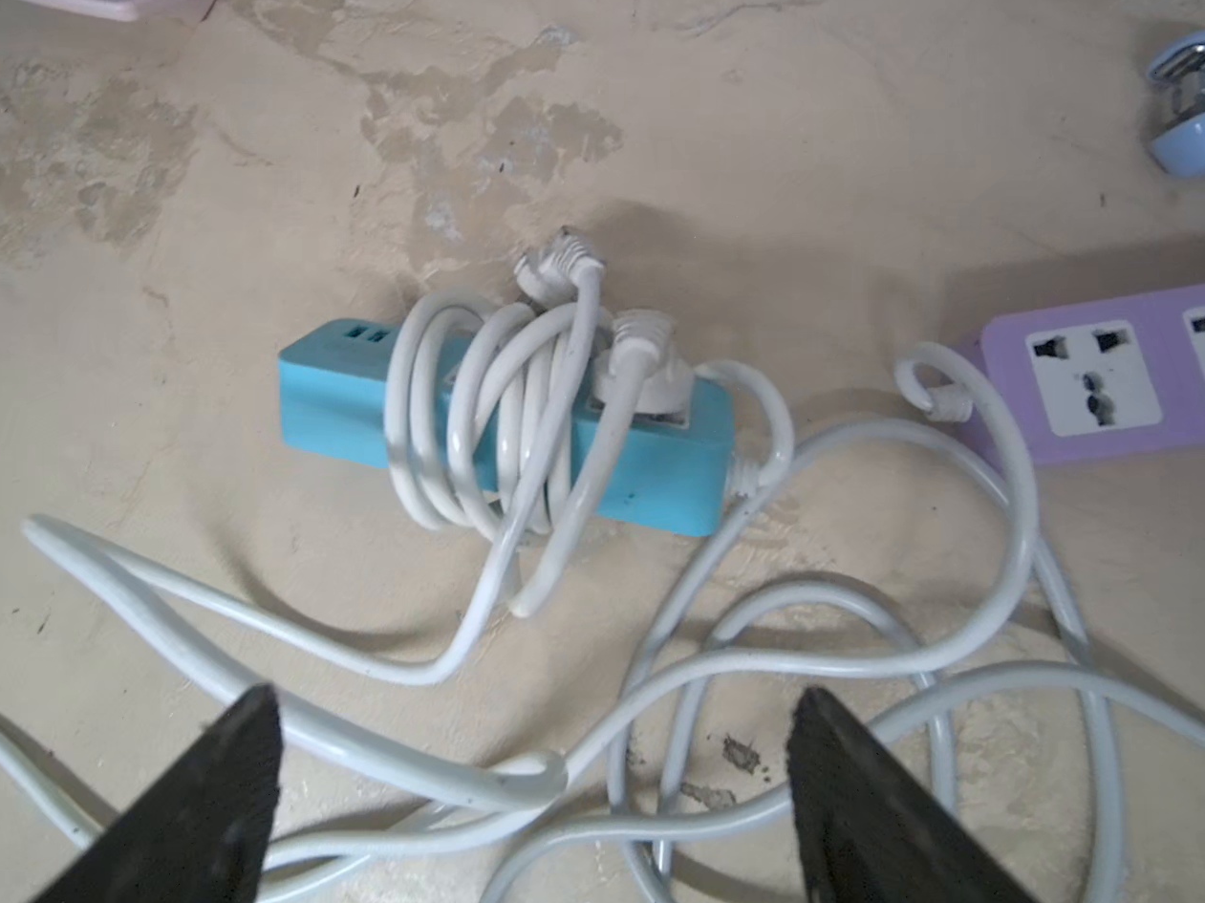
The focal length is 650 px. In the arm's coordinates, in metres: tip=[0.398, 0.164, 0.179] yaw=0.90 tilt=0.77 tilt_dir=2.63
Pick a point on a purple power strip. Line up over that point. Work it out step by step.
Purple power strip: at (1111, 394)
Where the gripper would land: (602, 644)
Error right in the picture ≈ 0.173 m
Error up in the picture ≈ 0.080 m
Picture right, in the arm's axes = (cos(yaw), sin(yaw)) = (cos(0.90), sin(0.90)) = (0.622, 0.783)
Picture up, in the arm's axes = (-sin(yaw), cos(yaw)) = (-0.783, 0.622)
Move = error right · picture right + error up · picture up = 0.173 · (0.622, 0.783) + 0.080 · (-0.783, 0.622) = (0.045, 0.185) m
Target = tip + move = (0.398, 0.164) + (0.045, 0.185) = (0.443, 0.349) m
Length of the move = √(0.045² + 0.185²) = 0.190 m
Lined up before moving (within 0.02 m)? 0.190 ≥ 0.02, so no
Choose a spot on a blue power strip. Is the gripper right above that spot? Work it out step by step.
Blue power strip: at (665, 489)
Where the gripper would land: (602, 644)
Error right in the picture ≈ 0.023 m
Error up in the picture ≈ 0.048 m
Picture right, in the arm's axes = (cos(yaw), sin(yaw)) = (cos(0.90), sin(0.90)) = (0.622, 0.783)
Picture up, in the arm's axes = (-sin(yaw), cos(yaw)) = (-0.783, 0.622)
Move = error right · picture right + error up · picture up = 0.023 · (0.622, 0.783) + 0.048 · (-0.783, 0.622) = (-0.023, 0.048) m
Target = tip + move = (0.398, 0.164) + (-0.023, 0.048) = (0.375, 0.212) m
Length of the move = √((-0.023)² + 0.048²) = 0.053 m
Lined up (within 0.02 m)? 0.053 ≥ 0.02, so no
